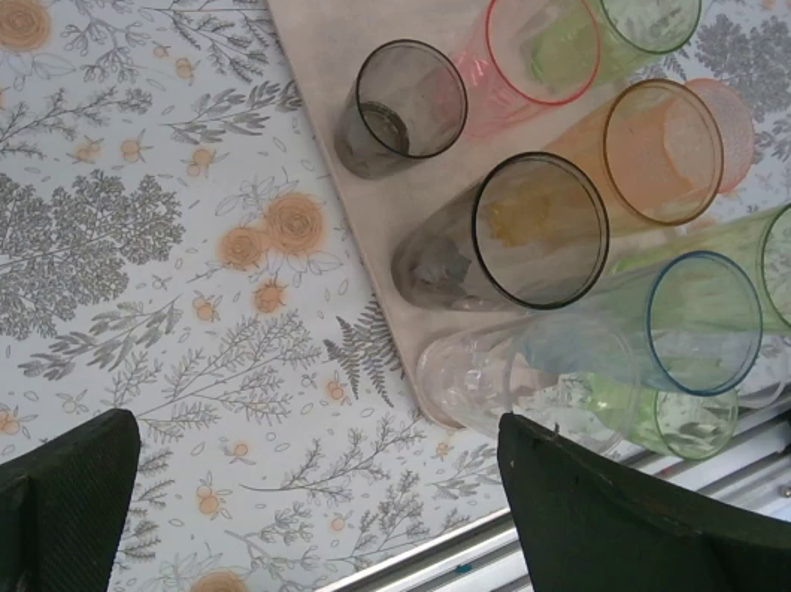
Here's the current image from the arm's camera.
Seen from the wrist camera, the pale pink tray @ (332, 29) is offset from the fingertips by 1.0 centimetres to the right.
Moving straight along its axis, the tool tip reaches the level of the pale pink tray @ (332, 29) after 37.1 centimetres.
